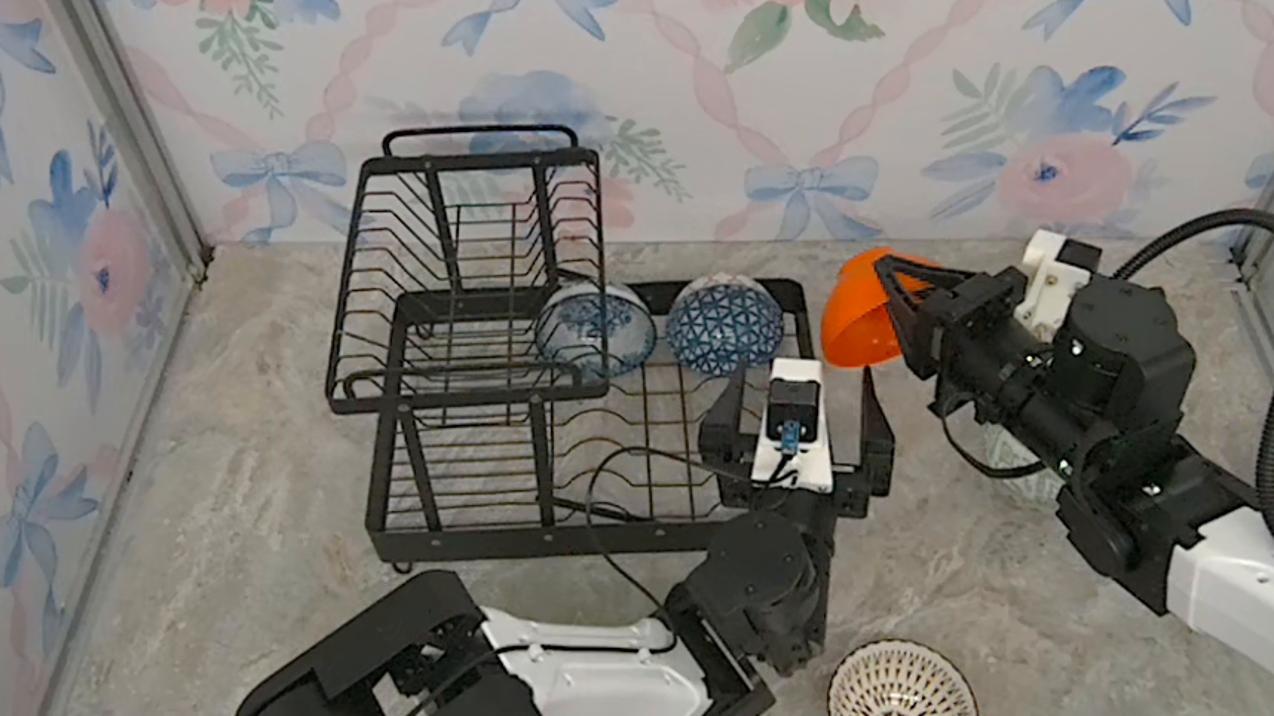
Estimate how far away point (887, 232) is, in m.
1.251
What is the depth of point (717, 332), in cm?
112.1
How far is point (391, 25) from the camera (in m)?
1.049
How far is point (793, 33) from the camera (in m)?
1.058
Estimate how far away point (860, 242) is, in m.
1.250
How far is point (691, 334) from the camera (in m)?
1.115
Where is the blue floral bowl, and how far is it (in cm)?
(593, 332), 111.5 cm
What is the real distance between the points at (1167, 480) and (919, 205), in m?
0.649
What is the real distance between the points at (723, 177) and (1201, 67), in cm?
48.0
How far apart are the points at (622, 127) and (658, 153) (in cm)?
4.9
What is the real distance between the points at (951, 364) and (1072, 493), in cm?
11.9
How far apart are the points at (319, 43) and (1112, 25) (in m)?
0.751
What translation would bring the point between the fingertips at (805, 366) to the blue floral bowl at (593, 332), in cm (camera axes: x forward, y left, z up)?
32.4, 17.1, 3.5
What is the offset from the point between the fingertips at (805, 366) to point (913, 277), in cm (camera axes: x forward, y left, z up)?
-3.2, -7.0, 6.1
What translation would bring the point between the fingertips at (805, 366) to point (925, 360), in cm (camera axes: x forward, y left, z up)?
-7.6, -6.8, 0.4
